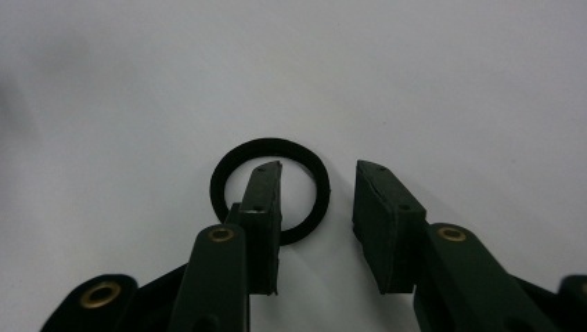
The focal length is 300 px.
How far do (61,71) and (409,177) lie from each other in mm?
192

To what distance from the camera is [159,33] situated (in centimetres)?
17.8

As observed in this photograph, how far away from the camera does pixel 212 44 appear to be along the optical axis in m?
0.169

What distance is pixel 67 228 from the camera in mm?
120

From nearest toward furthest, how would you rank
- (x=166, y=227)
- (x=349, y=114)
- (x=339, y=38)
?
(x=166, y=227) < (x=349, y=114) < (x=339, y=38)

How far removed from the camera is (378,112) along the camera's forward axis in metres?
0.137

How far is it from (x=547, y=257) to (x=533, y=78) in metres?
0.087

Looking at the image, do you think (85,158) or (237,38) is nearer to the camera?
(85,158)

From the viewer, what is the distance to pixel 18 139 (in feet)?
0.476

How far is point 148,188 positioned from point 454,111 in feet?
0.451

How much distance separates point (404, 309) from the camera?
0.097 m

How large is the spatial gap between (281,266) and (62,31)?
0.659 ft

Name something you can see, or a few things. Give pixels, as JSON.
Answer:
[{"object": "black ring", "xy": [321, 190]}]

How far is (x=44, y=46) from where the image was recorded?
0.593ft

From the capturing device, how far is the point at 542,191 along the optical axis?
0.372 ft

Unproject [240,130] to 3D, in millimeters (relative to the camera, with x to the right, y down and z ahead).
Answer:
(-24, -16, 138)

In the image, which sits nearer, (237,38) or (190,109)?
(190,109)

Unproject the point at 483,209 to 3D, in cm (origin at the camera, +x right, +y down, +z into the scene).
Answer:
(7.1, 1.6, 11.1)
